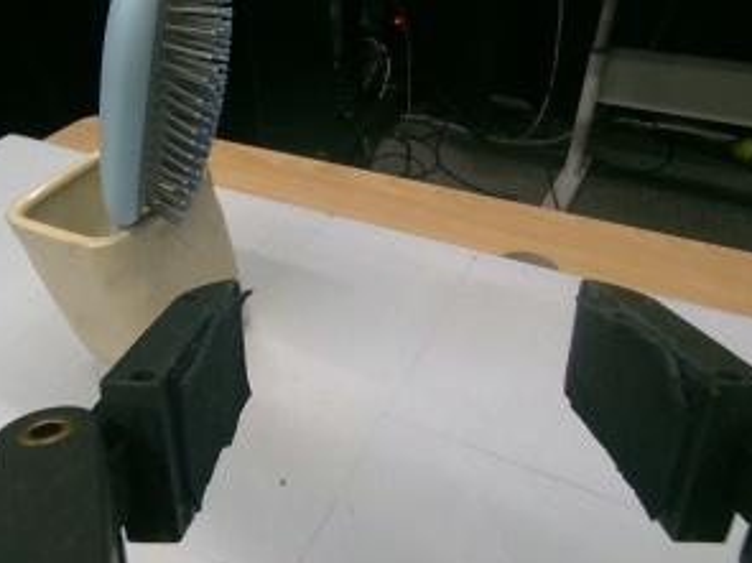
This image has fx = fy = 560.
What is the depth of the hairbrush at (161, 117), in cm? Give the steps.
Real size ≈ 4.2 cm
Opposite edges: (100, 117), (217, 117)
Size in pixels = 217 - 100 = 117 px
Distance = focal length * real size / size in pixels = 560 * 4.2 / 117 = 20.1 cm
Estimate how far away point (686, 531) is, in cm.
7.5
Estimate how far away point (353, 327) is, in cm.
34.4
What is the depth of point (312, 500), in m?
0.263
